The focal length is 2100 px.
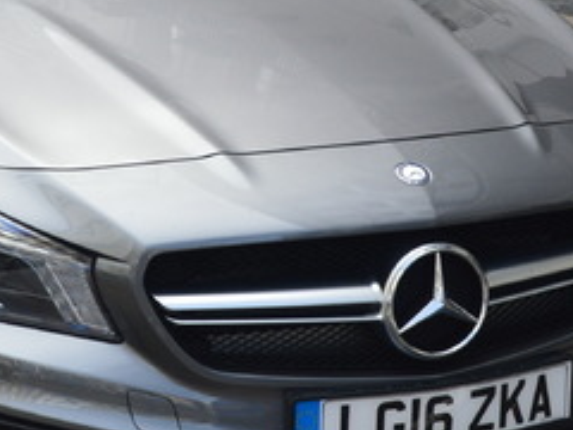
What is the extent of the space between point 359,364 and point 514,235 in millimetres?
409

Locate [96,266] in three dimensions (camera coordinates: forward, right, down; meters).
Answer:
(3.70, -0.33, 0.09)

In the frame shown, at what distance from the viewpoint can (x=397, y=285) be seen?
3.76 meters

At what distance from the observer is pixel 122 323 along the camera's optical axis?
3684 millimetres

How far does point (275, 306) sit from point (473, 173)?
49 cm

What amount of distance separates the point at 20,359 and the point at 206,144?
0.56m

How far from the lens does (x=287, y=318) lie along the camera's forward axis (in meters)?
3.72

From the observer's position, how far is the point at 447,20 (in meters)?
4.67

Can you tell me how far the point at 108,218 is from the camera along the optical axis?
373 cm

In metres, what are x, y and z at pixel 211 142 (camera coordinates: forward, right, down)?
(3.93, -0.14, -0.14)

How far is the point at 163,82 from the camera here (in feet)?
13.7

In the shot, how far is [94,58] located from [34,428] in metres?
0.92

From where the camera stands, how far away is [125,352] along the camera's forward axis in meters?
3.68

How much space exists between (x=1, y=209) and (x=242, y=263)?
17.8 inches

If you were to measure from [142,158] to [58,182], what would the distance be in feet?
0.55

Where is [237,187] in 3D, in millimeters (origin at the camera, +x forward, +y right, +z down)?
(3796, -88, -49)

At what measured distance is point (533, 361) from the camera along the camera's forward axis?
153 inches

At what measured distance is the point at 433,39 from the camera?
14.8 ft
